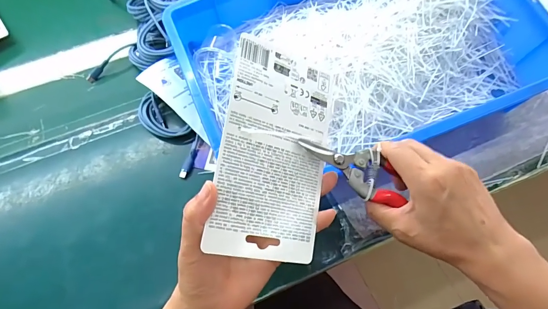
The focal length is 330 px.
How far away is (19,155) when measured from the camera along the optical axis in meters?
0.444

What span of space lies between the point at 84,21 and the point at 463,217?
630 millimetres

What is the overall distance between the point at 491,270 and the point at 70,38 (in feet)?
2.159

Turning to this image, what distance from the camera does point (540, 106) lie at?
44.2 centimetres

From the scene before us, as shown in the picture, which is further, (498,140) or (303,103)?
(498,140)

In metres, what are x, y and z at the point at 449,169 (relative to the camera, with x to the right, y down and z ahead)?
(0.142, 0.012, 0.266)

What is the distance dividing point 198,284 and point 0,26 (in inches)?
22.41

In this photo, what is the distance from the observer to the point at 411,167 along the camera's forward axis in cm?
27.5

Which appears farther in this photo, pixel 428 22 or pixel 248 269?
pixel 428 22

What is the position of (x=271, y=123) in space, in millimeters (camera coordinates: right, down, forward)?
(-2, -26, 276)

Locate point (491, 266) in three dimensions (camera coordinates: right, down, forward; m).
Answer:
(0.170, 0.087, 0.257)

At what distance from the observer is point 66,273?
0.387 m

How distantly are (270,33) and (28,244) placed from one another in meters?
0.411

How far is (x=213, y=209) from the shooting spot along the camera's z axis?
23.7 centimetres

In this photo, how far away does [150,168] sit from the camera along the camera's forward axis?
43.2cm

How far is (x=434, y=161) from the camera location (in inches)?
10.81

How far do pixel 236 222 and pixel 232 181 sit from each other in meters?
0.032

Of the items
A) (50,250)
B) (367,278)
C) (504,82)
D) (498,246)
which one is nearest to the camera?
(498,246)

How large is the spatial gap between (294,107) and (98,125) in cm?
31.6

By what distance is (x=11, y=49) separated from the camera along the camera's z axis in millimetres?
527

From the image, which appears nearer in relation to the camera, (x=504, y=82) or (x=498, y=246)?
(x=498, y=246)

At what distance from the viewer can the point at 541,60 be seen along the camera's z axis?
408 mm

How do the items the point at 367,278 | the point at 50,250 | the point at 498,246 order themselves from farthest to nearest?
the point at 367,278 > the point at 50,250 > the point at 498,246
